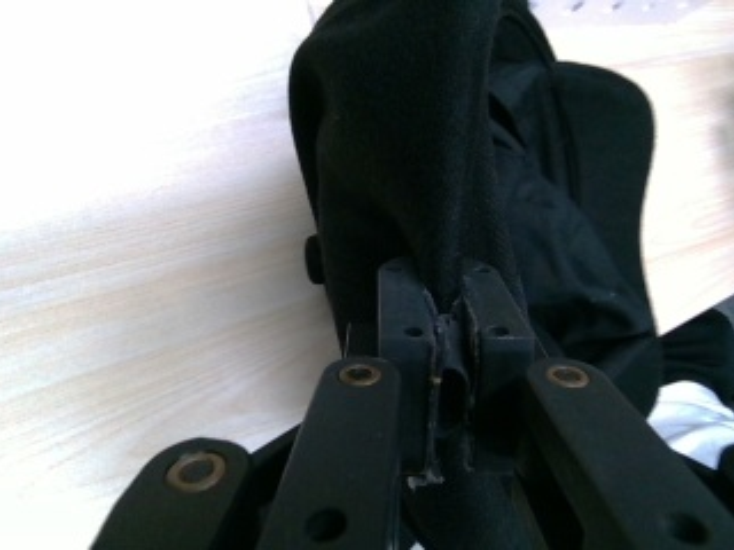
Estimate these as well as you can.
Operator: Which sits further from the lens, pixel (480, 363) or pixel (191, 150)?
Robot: pixel (191, 150)
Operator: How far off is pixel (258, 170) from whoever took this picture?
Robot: roughly 245 millimetres
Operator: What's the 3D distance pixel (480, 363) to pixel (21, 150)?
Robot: roughly 215 millimetres
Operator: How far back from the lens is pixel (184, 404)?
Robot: roughly 224 millimetres
